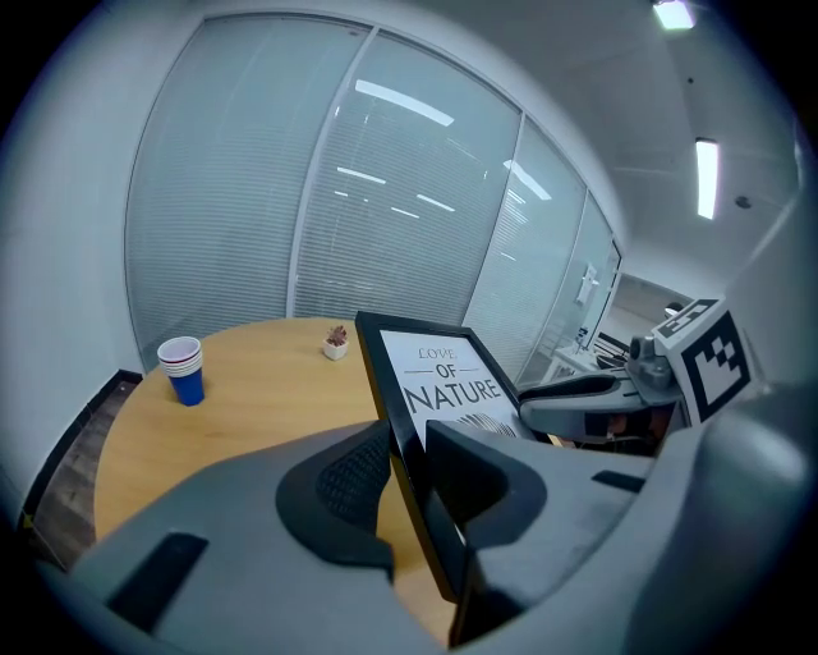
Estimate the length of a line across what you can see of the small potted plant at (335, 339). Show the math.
Physical size: about 9.0 cm
Edges: (335, 326), (335, 360)
Size in the image = 360 - 326 = 34 px
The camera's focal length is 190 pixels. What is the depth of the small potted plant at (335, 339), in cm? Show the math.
Depth = focal length * physical size / size in the image = 190 * 9.0 / 34 = 50.3 cm
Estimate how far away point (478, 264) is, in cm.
124.4
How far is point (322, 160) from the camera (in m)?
0.700
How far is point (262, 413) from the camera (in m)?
0.280
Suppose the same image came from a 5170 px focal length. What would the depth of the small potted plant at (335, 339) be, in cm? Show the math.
Depth = focal length * physical size / size in the image = 5170 * 9.0 / 34 = 1368.5 cm
